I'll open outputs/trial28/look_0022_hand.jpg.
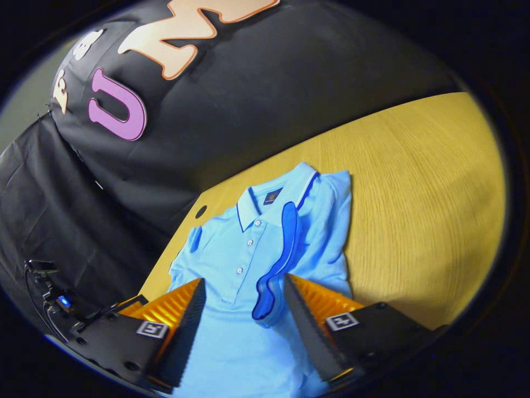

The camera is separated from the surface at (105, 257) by 52.8 centimeters.
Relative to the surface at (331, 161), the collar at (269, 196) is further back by 5.7 centimeters.
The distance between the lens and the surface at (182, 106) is 34.9 centimeters.
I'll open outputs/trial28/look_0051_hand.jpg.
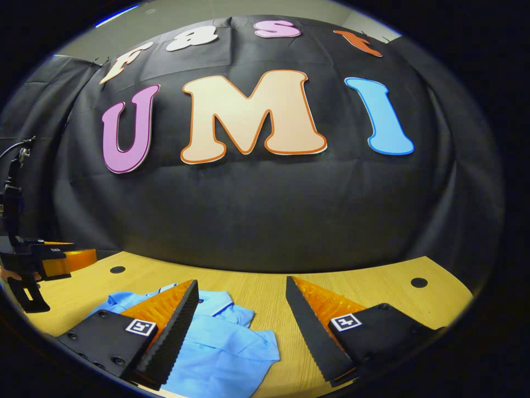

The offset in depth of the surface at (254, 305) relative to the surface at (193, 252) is -15.2 centimeters.
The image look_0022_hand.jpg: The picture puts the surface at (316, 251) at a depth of 15.9 centimeters.
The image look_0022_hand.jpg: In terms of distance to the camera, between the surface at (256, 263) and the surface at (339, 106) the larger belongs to the surface at (339, 106).
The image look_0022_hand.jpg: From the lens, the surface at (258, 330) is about 13.5 centimeters away.
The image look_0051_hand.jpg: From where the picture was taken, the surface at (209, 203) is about 42.2 centimeters away.
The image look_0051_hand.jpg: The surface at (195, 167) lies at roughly 41.2 centimeters from the camera.
